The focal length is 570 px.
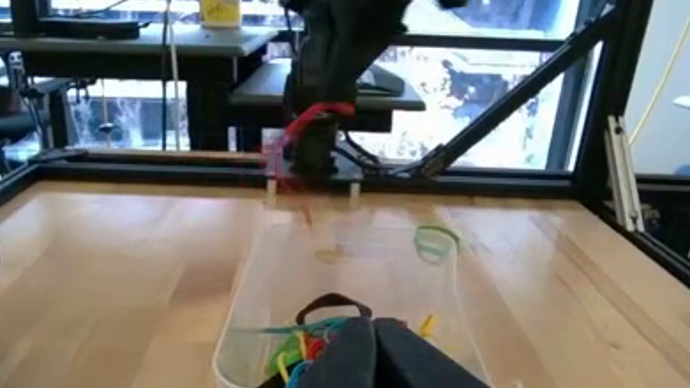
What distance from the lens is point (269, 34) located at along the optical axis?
1403 millimetres

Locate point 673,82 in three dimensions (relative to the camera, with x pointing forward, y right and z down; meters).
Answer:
(2.519, 1.359, -0.459)

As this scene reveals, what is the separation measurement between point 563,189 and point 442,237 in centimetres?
25.7

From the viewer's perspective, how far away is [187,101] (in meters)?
1.127

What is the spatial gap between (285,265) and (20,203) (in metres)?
0.349

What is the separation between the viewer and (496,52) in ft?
9.581

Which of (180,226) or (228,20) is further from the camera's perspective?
(228,20)

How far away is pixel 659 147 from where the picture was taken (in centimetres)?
252.3

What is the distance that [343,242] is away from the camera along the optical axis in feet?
1.951

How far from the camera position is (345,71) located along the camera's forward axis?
1.435 feet

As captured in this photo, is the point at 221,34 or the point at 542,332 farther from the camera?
the point at 221,34

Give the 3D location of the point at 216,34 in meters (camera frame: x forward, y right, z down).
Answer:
(1.258, -0.282, -0.344)

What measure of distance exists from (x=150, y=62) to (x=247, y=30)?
367mm

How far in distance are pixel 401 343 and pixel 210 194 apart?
65.2 centimetres

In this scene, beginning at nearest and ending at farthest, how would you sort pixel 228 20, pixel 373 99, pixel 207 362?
pixel 207 362 < pixel 373 99 < pixel 228 20

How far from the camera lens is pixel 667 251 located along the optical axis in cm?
61.5

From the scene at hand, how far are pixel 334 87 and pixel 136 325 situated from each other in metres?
0.235

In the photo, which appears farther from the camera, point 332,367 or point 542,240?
point 542,240

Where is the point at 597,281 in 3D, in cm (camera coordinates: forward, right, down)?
(54.8, 23.6, 8.3)

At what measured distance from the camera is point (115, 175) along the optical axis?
0.746 m

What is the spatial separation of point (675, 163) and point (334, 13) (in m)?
2.479

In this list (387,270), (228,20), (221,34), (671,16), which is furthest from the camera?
(671,16)

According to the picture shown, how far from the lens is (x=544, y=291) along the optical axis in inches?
20.44
